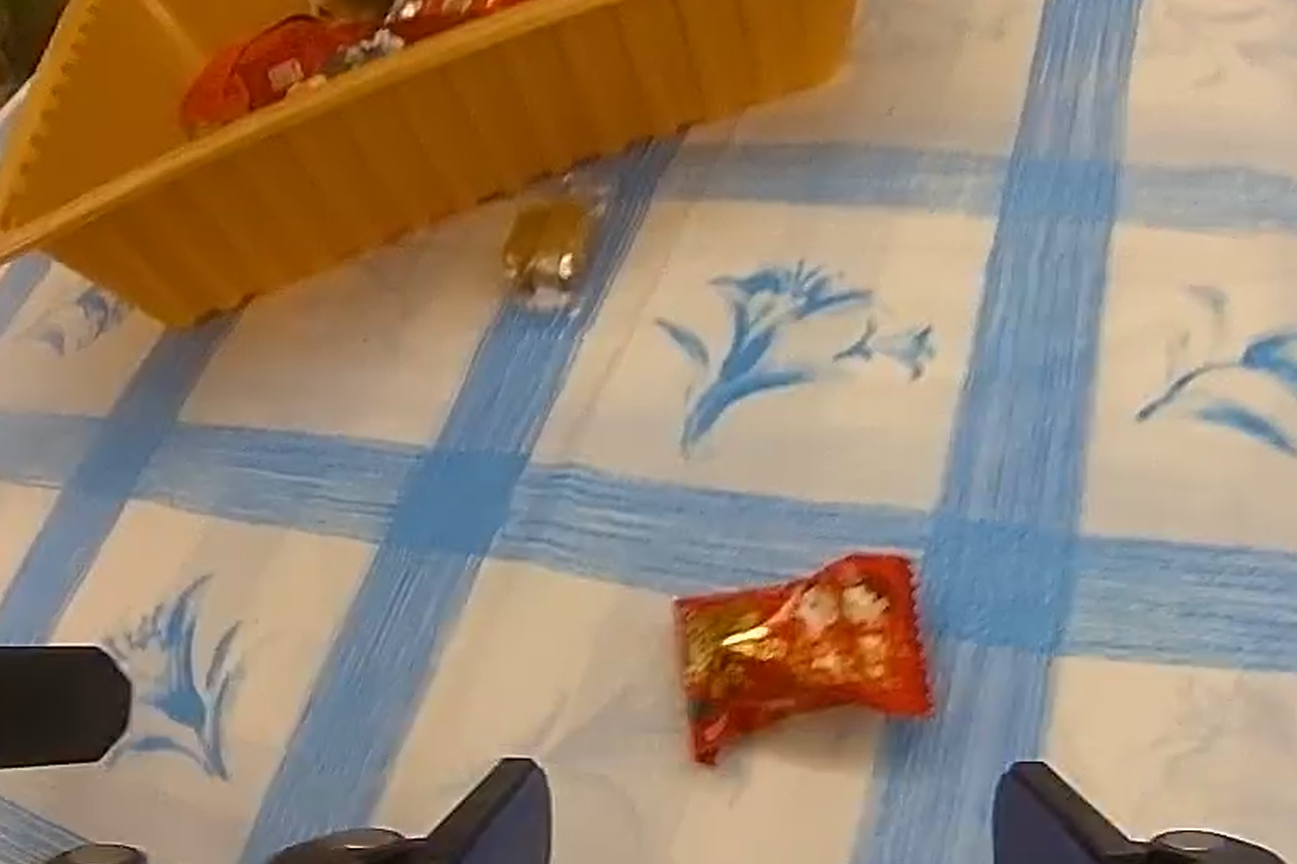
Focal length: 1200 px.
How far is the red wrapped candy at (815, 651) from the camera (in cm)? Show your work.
Real size ≈ 4.4 cm
Endpoints: (680, 681), (921, 628)
Size in pixels = √((921 − 680)² + (681 − 628)²) = 247 px
Distance from the camera = focal length × real size ÷ size in pixels = 1200 × 4.4 ÷ 247 = 21.4 cm
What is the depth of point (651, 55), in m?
0.293
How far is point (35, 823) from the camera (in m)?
0.233
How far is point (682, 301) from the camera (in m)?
0.283
